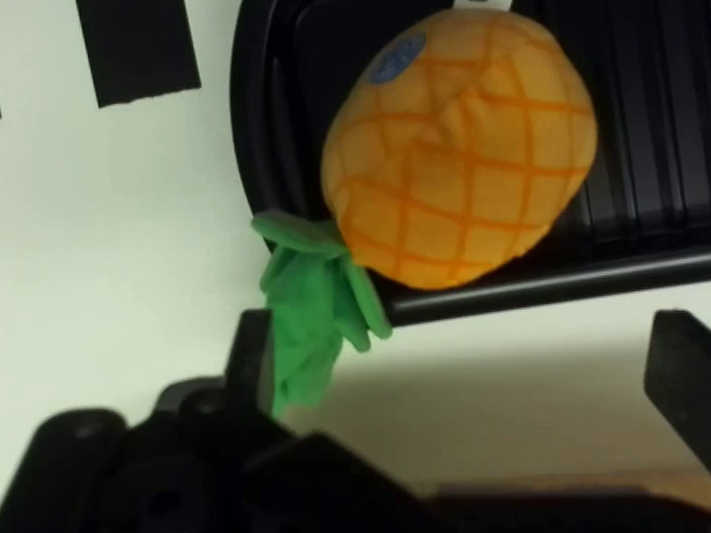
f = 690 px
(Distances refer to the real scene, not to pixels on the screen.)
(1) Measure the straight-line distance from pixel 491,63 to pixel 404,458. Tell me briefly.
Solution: Straight-line distance, pixel 491,63 to pixel 404,458: 0.185 m.
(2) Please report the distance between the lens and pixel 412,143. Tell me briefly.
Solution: The distance between the lens and pixel 412,143 is 0.217 m.
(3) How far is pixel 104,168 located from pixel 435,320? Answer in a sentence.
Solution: Measured in 3D, the distance from pixel 104,168 to pixel 435,320 is 0.165 m.
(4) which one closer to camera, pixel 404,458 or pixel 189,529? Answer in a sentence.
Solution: Between pixel 404,458 and pixel 189,529, the one more in the foreground is pixel 189,529.
